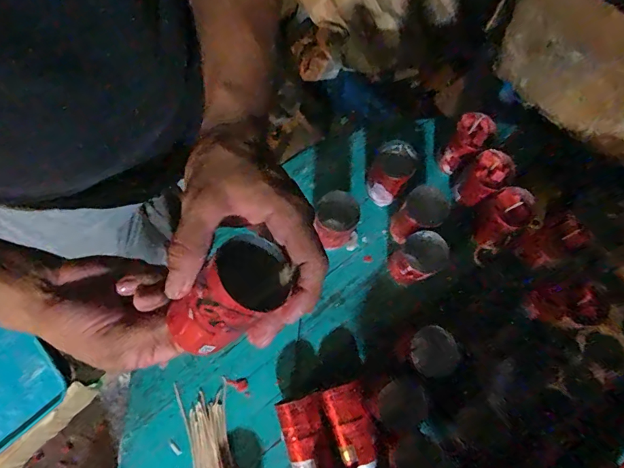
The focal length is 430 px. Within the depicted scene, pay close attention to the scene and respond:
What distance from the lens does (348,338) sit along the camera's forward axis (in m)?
0.555

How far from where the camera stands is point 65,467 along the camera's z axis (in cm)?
117.1

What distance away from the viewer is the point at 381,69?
1126mm

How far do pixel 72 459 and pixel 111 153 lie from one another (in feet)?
3.703

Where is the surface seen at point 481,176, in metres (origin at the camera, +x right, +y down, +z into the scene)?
(0.211, -0.071, 0.527)

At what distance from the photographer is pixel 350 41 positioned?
1.122m

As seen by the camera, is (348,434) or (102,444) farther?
(102,444)

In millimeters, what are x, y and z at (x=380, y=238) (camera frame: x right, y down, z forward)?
(95, 7, 591)

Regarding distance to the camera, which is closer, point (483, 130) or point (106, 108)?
point (106, 108)

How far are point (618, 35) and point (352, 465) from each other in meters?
0.563

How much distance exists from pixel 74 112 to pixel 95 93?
0.028 m

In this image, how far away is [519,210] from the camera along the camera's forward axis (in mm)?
526

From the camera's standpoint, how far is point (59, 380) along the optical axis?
0.978 metres

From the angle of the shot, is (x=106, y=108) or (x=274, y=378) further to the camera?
(x=274, y=378)

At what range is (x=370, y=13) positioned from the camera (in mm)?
1040

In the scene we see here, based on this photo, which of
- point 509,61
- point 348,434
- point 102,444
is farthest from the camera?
point 102,444

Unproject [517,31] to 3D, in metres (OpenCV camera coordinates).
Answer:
(0.283, -0.280, 0.586)

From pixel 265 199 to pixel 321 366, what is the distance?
1.097 ft

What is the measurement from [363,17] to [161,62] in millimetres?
802

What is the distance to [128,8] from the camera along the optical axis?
379 millimetres

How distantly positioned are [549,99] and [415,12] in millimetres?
602

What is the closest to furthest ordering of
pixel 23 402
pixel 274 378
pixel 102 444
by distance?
pixel 274 378
pixel 23 402
pixel 102 444

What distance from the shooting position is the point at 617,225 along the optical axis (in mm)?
617
